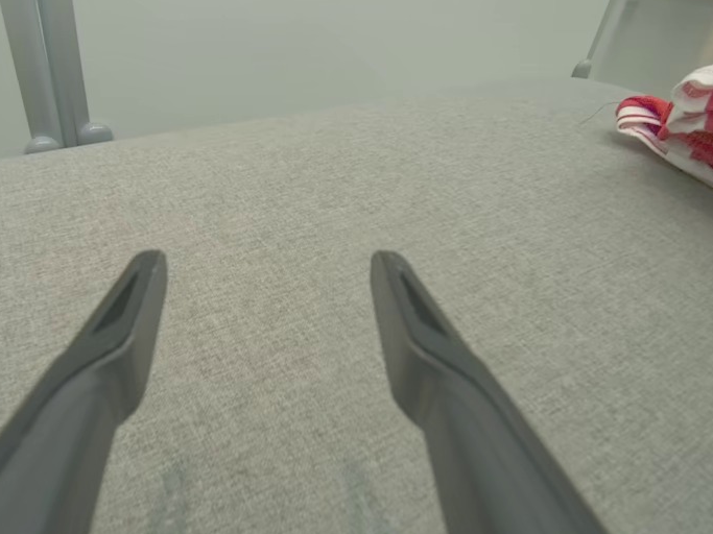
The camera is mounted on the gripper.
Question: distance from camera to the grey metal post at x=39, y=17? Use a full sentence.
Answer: The grey metal post at x=39, y=17 has a depth from the camera of 47.3 centimeters.

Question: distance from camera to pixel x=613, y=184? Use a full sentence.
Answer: Pixel x=613, y=184 has a depth from the camera of 32.9 centimeters.

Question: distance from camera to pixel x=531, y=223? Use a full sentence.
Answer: Pixel x=531, y=223 has a depth from the camera of 27.3 centimeters.

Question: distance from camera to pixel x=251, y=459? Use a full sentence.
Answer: Pixel x=251, y=459 has a depth from the camera of 14.3 centimeters.

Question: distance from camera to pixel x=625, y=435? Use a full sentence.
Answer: Pixel x=625, y=435 has a depth from the camera of 18.0 centimeters.

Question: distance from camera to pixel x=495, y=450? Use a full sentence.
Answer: Pixel x=495, y=450 has a depth from the camera of 7.2 centimeters.

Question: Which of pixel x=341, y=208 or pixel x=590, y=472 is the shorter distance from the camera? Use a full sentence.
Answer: Of pixel x=341, y=208 and pixel x=590, y=472, the camera is closer to pixel x=590, y=472.

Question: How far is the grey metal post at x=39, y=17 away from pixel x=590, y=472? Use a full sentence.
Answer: The 3D distance between the grey metal post at x=39, y=17 and pixel x=590, y=472 comes to 60.0 centimeters.

